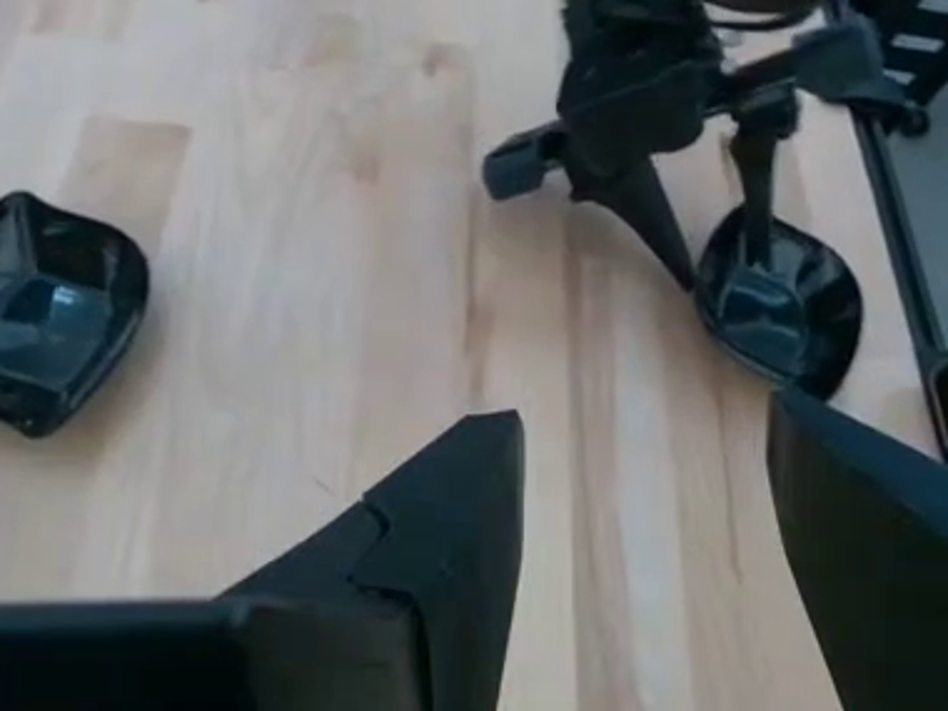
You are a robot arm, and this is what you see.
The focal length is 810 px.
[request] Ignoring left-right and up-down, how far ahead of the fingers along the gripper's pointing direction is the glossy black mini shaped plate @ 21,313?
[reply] 19.1 cm
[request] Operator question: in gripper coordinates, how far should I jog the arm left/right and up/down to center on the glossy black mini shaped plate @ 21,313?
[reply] Left 22.2 cm, then down 6.3 cm
